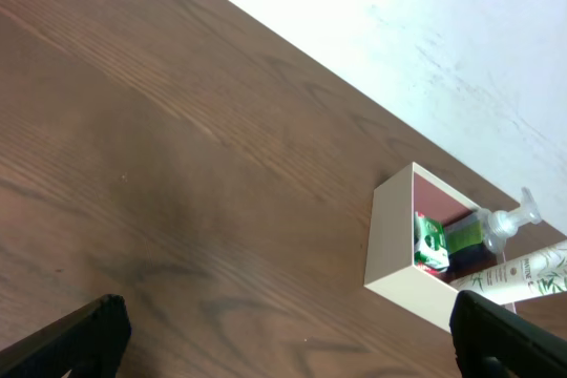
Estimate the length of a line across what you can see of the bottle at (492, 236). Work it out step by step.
Real size ≈ 7.0 cm
Opposite edges: (480, 209), (500, 252)
Size in pixels = √((500 - 480)² + (252 - 209)²) = 47 px
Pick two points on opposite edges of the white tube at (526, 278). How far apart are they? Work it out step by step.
Real size ≈ 5.1 cm
Opposite edges: (519, 257), (533, 297)
Size in pixels = √((533 - 519)² + (297 - 257)²) = 42 px
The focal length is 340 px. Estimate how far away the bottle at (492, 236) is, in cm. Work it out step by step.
Depth = focal length · real size / size in pixels = 340 · 7.0 / 47 = 50.6 cm
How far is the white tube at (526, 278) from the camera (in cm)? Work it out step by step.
Depth = focal length · real size / size in pixels = 340 · 5.1 / 42 = 41.3 cm
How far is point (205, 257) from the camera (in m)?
0.386
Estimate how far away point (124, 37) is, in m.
0.490
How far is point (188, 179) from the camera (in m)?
0.425
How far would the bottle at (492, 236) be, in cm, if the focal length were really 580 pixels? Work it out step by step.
Depth = focal length · real size / size in pixels = 580 · 7.0 / 47 = 86.4 cm
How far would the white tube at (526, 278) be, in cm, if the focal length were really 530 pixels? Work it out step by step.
Depth = focal length · real size / size in pixels = 530 · 5.1 / 42 = 64.4 cm
